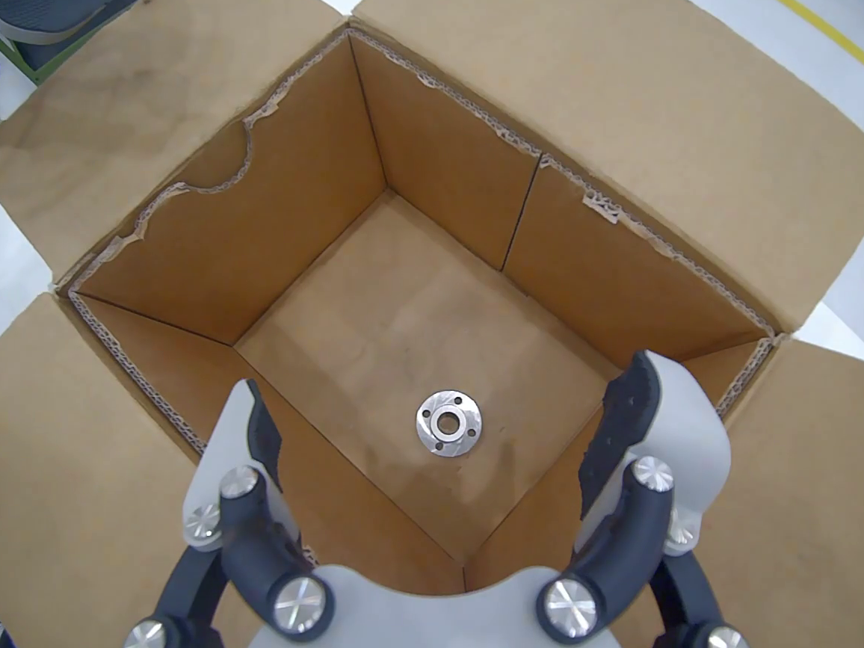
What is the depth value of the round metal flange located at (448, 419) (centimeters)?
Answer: 31.4 cm.
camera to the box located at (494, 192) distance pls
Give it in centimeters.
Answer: 23.4 cm.
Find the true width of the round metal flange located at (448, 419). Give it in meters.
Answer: 0.056 m.
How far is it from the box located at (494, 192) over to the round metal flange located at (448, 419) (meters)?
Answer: 0.185 m.
